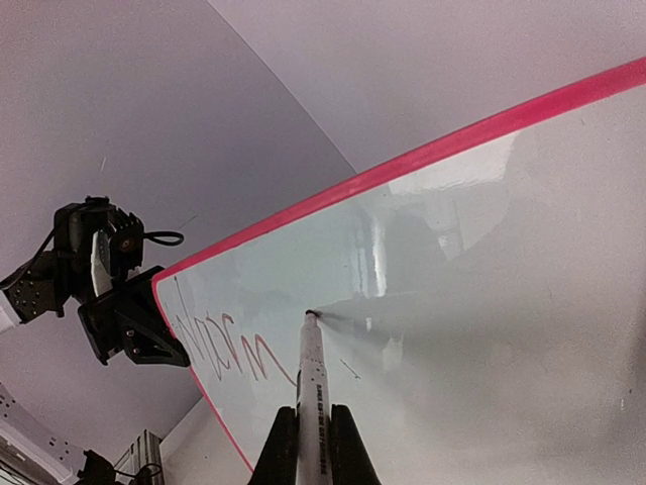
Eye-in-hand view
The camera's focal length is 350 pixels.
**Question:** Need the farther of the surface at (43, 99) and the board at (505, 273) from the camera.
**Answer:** the surface at (43, 99)

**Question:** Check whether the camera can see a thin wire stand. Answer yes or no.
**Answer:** no

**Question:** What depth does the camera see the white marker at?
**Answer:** 10.9 centimetres

